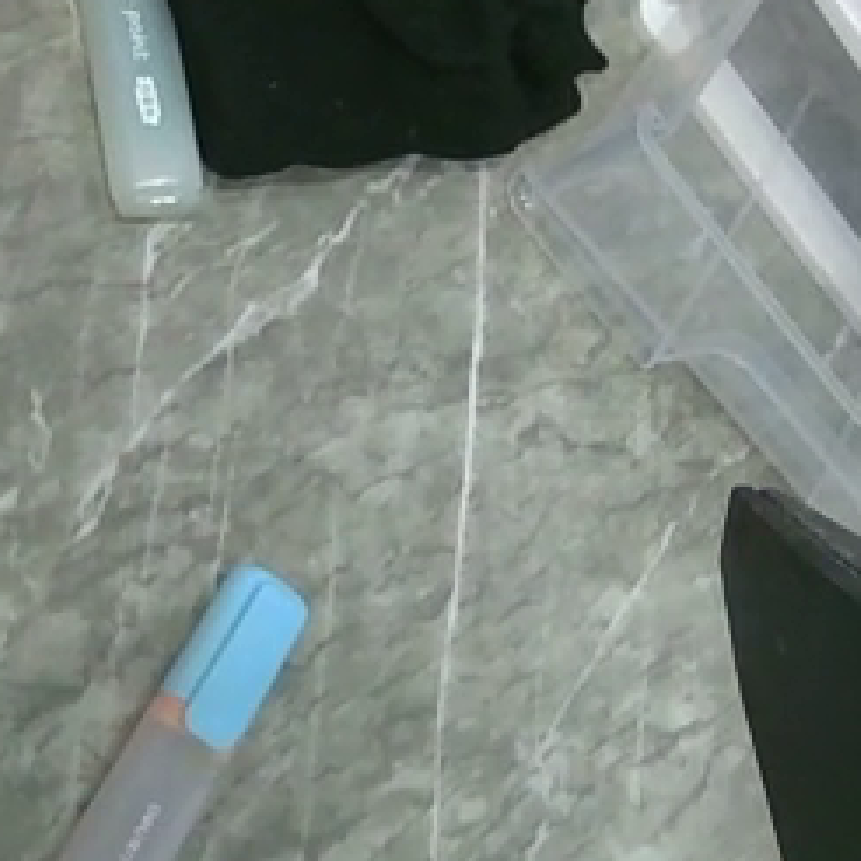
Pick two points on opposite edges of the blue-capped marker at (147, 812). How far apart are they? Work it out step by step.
True size ≈ 2.2 cm
Opposite edges: (103, 786), (184, 835)
Apparent size = √((184 − 103)² + (835 − 786)²) = 95 px
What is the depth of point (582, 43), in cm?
43.7
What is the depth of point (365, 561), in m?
0.372
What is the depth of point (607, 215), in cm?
45.2
